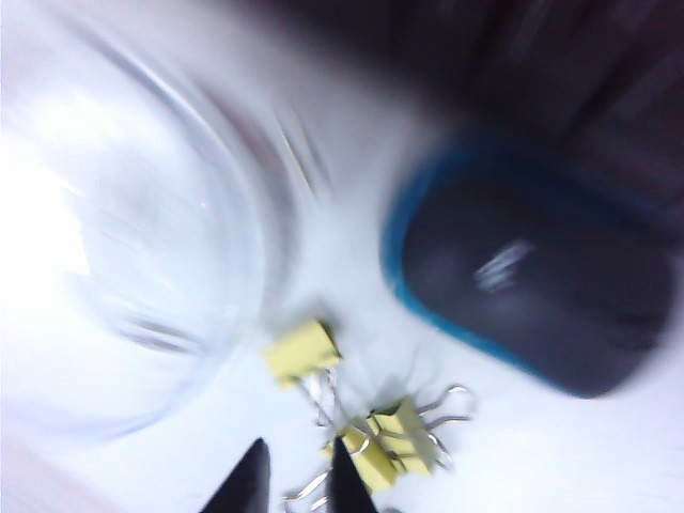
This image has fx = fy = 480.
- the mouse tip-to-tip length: 3.1 inches.
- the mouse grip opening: 2.1 inches.
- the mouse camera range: 4.9 inches.
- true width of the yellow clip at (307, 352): 0.7 inches.
